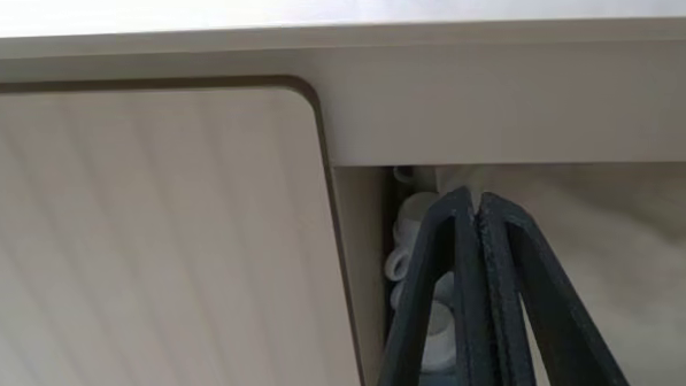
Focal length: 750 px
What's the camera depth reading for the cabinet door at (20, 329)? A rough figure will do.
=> 0.64 meters.
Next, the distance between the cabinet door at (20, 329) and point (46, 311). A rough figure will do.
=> 0.04 meters.
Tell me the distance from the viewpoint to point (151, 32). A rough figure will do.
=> 0.45 meters.
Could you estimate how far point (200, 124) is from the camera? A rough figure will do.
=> 0.48 meters.
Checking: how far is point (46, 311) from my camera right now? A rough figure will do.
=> 0.62 meters.
